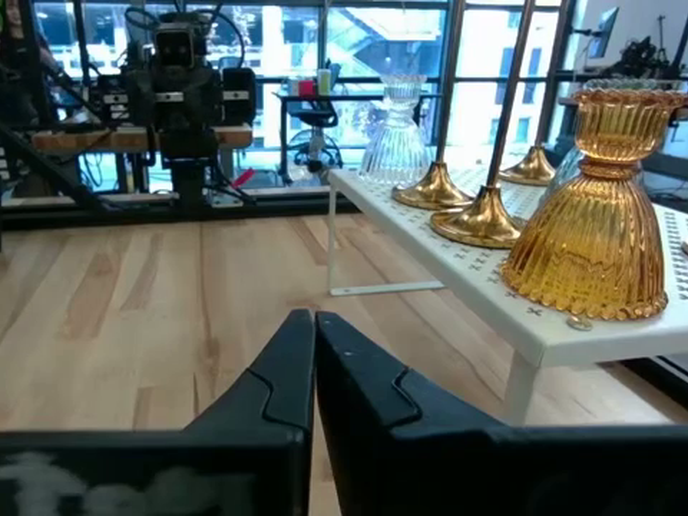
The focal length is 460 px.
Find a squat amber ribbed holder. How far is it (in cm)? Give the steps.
Location: (585, 260)
Edges: (582, 314), (602, 82)
Apparent size = sqrt((602 - 582)^2 + (314 - 82)^2) = 233 px
Actual size: about 9.6 cm
Depth = focal length * actual size / apparent size = 460 * 9.6 / 233 = 19.0 cm
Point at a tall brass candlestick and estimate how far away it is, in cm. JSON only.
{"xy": [483, 227], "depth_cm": 27.5}
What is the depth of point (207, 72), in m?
0.537
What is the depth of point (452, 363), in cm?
39.6
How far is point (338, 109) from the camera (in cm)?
326.3
